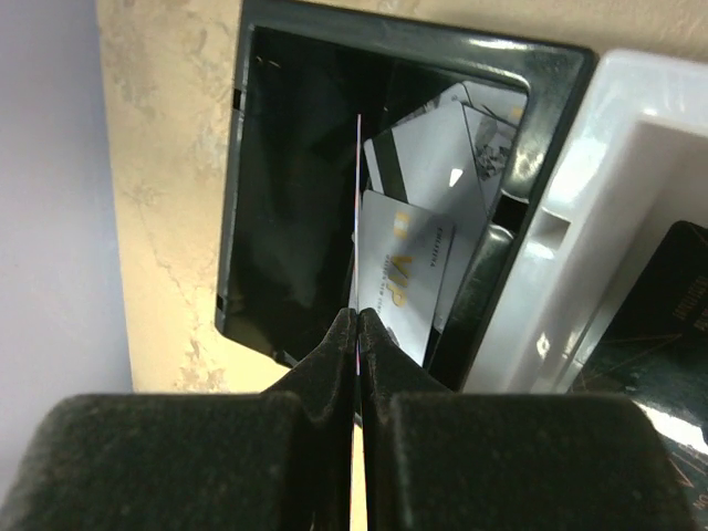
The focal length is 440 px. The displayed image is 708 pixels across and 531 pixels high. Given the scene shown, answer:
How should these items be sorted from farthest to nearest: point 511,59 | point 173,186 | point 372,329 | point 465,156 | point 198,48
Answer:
point 173,186 → point 198,48 → point 465,156 → point 372,329 → point 511,59

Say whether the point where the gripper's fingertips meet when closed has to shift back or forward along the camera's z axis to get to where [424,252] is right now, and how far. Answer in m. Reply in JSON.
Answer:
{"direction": "forward", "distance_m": 0.046}

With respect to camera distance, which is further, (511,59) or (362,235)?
(362,235)

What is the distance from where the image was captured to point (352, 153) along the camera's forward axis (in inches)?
8.11

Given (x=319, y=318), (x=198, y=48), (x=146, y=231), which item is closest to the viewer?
(x=319, y=318)

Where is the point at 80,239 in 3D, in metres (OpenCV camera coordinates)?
(-0.330, -0.037, 0.504)

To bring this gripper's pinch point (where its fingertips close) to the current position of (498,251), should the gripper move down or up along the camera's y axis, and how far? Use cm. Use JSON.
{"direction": "up", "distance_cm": 2.0}

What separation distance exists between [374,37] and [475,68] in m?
0.032

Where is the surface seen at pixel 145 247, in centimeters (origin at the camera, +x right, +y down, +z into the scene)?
(-22.7, -2.5, 45.4)

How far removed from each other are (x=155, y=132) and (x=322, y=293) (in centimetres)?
25.7

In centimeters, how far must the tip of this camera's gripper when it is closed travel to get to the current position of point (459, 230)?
6.2

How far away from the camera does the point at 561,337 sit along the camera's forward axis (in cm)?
12.1

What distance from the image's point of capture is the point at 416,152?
19.0cm

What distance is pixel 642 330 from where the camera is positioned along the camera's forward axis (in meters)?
0.142

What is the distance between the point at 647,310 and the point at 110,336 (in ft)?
1.998

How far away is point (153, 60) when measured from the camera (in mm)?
362

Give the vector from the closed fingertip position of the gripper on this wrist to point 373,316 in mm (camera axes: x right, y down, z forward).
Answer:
(5, -2, -14)

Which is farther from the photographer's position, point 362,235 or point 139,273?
point 139,273

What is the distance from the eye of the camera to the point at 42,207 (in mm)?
467

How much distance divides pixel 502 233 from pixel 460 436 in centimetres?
7.5

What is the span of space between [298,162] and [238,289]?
62mm

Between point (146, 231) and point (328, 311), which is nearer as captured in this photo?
point (328, 311)

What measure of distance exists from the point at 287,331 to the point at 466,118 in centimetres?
13.9

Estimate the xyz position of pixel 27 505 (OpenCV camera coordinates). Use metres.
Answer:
(-0.023, 0.016, 0.030)

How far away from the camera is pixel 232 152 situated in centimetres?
16.6

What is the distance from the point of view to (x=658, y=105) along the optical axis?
0.075 metres

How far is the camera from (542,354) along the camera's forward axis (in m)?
0.113
